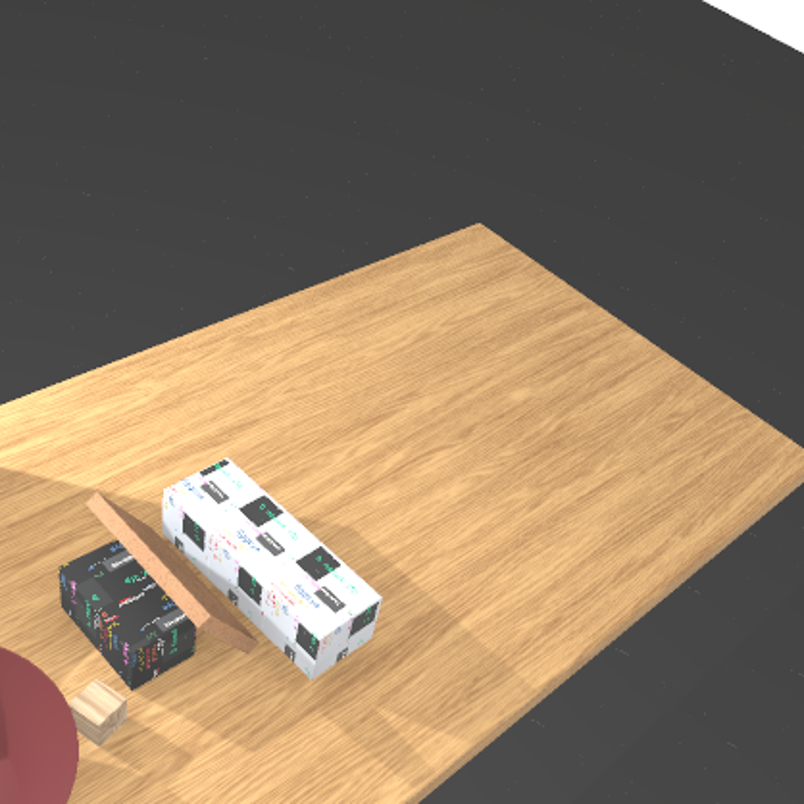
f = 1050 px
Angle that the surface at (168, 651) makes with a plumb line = 0°
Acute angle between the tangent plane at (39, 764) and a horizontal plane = 52°
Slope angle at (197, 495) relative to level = 0°
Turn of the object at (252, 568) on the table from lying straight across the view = 45°
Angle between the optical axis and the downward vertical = 50°
